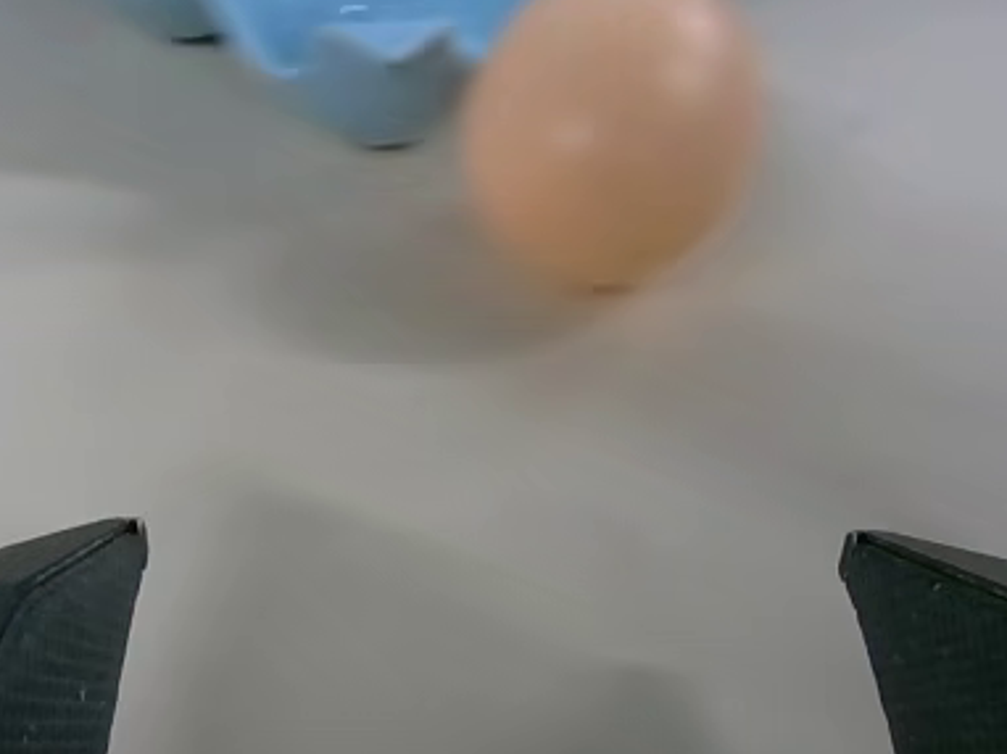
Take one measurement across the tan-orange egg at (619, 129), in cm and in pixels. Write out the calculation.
Real span ~ 3.8 cm
Endpoints: (495, 46), (734, 206)
Span in the image = sqrt((734 - 495)**2 + (206 - 46)**2) = 288 px
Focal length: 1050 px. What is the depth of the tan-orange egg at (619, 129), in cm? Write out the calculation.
Depth = focal length * real span / span in the image = 1050 * 3.8 / 288 = 13.9 cm
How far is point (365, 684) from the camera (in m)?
0.113
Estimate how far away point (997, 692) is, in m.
0.077
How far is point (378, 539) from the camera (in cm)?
12.6
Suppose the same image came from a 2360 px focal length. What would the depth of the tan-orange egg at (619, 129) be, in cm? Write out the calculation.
Depth = focal length * real span / span in the image = 2360 * 3.8 / 288 = 31.1 cm
